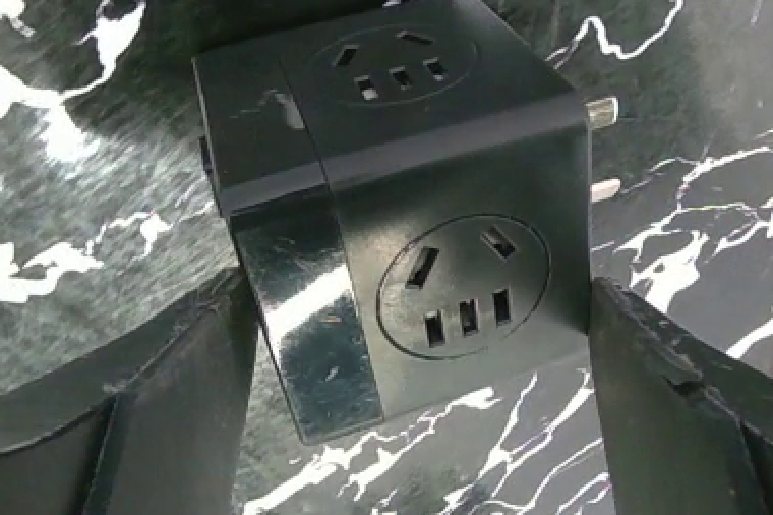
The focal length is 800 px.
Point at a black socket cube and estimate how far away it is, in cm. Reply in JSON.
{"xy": [399, 153], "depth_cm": 11.9}
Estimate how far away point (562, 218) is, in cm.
13.3
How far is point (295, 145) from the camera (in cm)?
12.3
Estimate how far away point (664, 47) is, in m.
0.196
